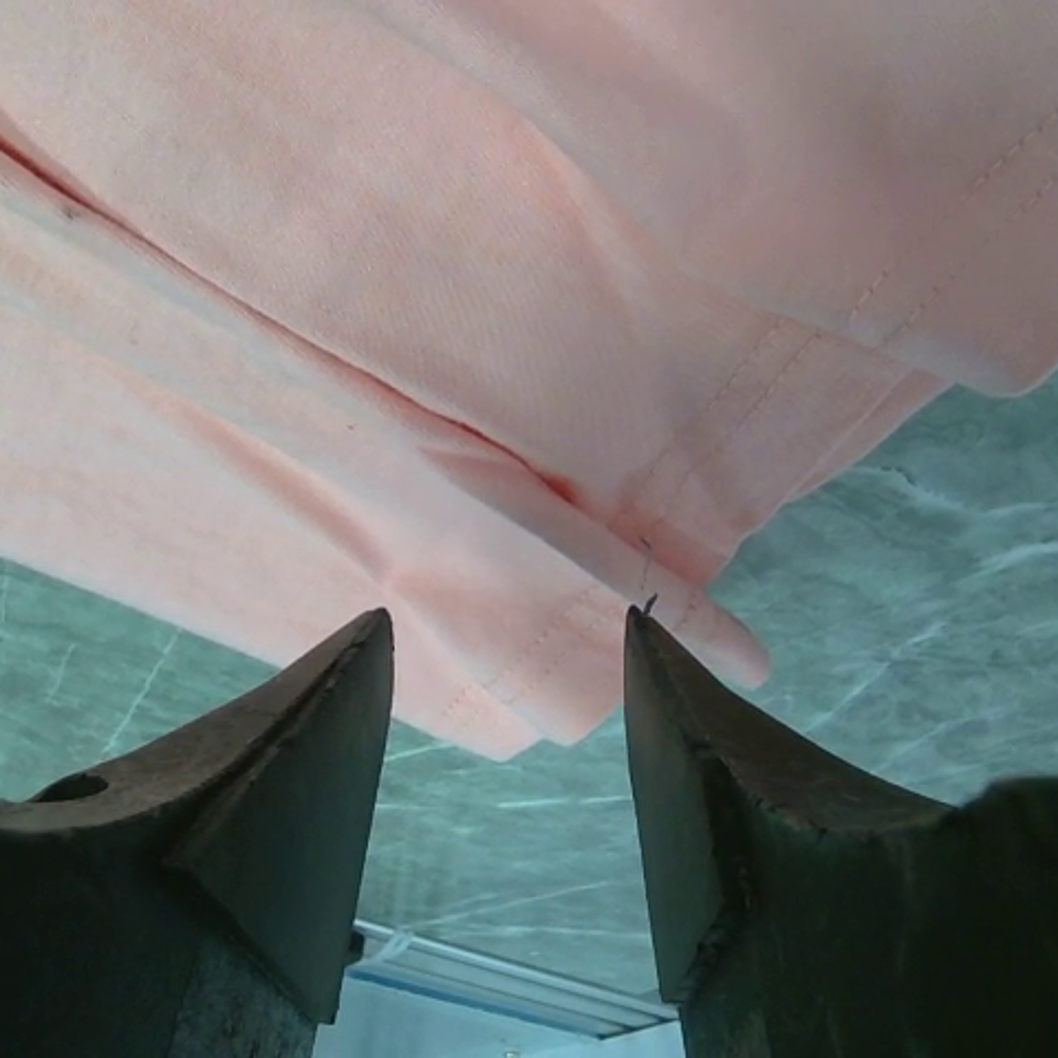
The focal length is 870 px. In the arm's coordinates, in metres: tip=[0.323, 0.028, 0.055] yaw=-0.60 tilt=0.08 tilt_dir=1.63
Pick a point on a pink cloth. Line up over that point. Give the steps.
Pink cloth: at (265, 320)
Going straight down, the gripper lands at: (513, 536)
Offset right in the picture ~ -0.041 m
Offset up in the picture ~ 0.041 m
Picture right, in the arm's axes = (cos(yaw), sin(yaw)) = (cos(-0.60), sin(-0.60)) = (0.825, -0.565)
Picture up, in the arm's axes = (-sin(yaw), cos(yaw)) = (0.565, 0.825)
Move = offset right * picture right + offset up * picture up = -0.041 * (0.825, -0.565) + 0.041 * (0.565, 0.825) = (-0.011, 0.057) m
New position = tip + move = (0.323, 0.028) + (-0.011, 0.057) = (0.312, 0.085) m
Length of the move = sqrt((-0.011)**2 + 0.057**2) = 0.058 m
Already lined up (within 0.02 m)? 0.058 >= 0.02, so no
